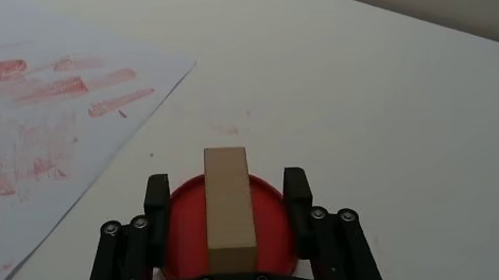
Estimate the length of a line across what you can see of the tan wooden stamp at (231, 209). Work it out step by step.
Actual span ≈ 1.7 cm
Edges: (206, 211), (252, 208)
Apparent span = √((252 − 206)² + (211 − 208)²) = 46 px
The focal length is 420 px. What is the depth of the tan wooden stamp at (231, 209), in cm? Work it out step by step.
Depth = focal length × actual span ÷ apparent span = 420 × 1.7 ÷ 46 = 15.5 cm
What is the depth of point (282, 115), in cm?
25.8
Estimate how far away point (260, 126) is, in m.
0.250
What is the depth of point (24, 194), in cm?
20.9
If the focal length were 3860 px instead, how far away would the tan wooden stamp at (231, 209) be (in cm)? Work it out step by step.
Depth = focal length × actual span ÷ apparent span = 3860 × 1.7 ÷ 46 = 142.7 cm
